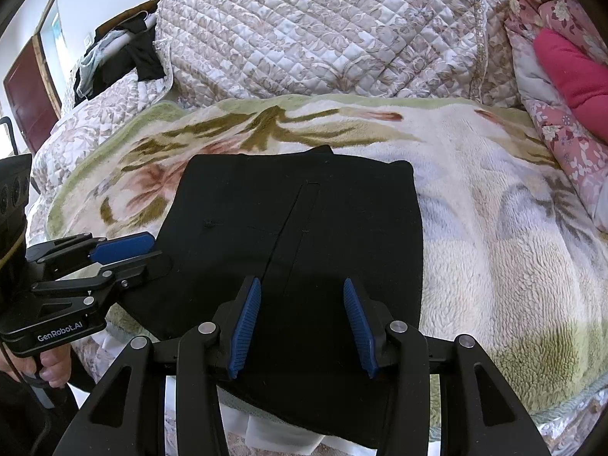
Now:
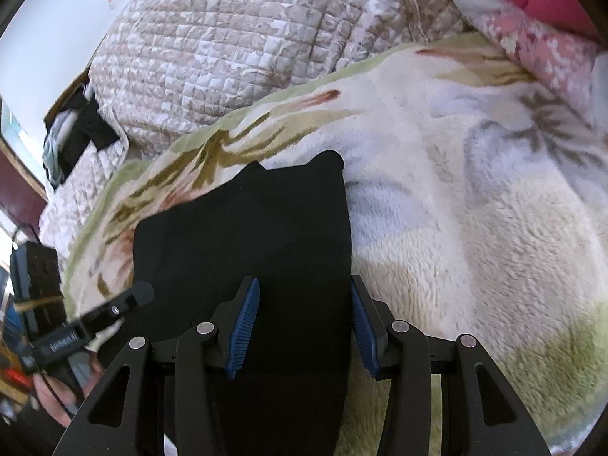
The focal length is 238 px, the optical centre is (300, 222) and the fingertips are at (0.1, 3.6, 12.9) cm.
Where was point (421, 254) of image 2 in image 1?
[465, 258]
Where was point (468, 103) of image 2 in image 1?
[510, 167]
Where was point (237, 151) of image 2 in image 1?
[296, 131]
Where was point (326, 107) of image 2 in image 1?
[394, 126]
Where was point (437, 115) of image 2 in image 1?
[486, 167]
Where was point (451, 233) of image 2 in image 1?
[482, 252]
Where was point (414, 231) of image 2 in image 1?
[460, 242]
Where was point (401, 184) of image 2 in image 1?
[452, 207]
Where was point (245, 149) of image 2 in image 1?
[307, 132]
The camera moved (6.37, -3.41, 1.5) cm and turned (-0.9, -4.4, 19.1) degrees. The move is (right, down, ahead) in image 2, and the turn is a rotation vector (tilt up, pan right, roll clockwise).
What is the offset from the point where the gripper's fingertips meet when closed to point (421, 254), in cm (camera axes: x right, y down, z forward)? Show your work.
Same point in image 1: (465, 258)
Lens distortion: too large to triangulate
Estimated depth ≈ 11.3 cm
Right of the camera ≈ 6.4 cm
Down from the camera ≈ 1.7 cm
From the fingertips = (right, down, depth) − fingertips = (6.4, 1.7, 11.3) − (0.1, 3.6, 12.9) = (6.3, -1.9, -1.6) cm
If I closed now, would that point be between the fingertips? no
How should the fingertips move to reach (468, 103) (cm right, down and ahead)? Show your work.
Same point in image 1: (510, 167)
Lens distortion: too large to triangulate
Estimated depth ≈ 13.1 cm
Right of the camera ≈ 12.9 cm
Down from the camera ≈ -9.2 cm
From the fingertips = (right, down, depth) − fingertips = (12.9, -9.2, 13.1) − (0.1, 3.6, 12.9) = (12.8, -12.8, 0.2) cm
If I closed now, would that point be between the fingertips? no
